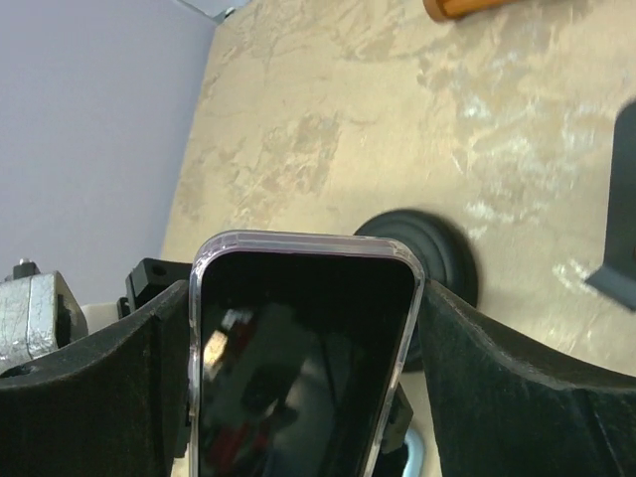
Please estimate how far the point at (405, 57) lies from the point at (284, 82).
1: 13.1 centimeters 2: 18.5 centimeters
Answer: 2
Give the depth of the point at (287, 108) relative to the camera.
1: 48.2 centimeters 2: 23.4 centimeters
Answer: 1
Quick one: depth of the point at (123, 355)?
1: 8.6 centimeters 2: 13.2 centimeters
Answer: 1
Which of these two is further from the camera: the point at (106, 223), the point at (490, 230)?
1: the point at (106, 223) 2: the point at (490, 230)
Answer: 1
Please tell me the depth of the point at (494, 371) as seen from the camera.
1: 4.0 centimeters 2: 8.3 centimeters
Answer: 2
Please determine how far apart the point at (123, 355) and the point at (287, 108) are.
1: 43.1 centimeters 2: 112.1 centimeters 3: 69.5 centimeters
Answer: 1
